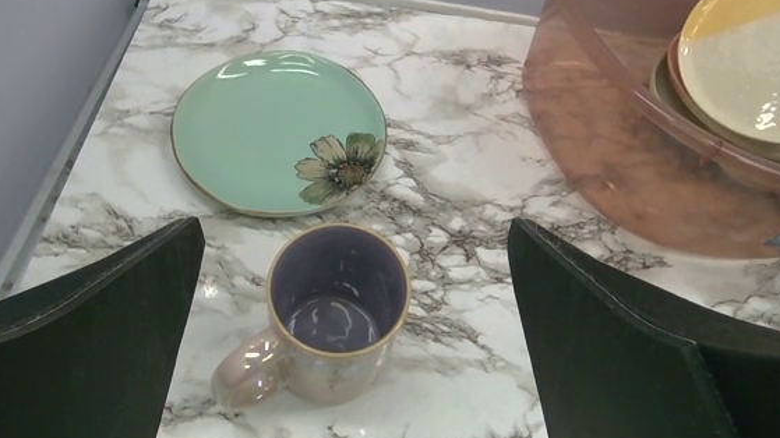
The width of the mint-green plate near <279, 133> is 20 centimeters.
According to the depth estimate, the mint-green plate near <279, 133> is 53 centimeters from the camera.
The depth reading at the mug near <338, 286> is 39 centimeters.
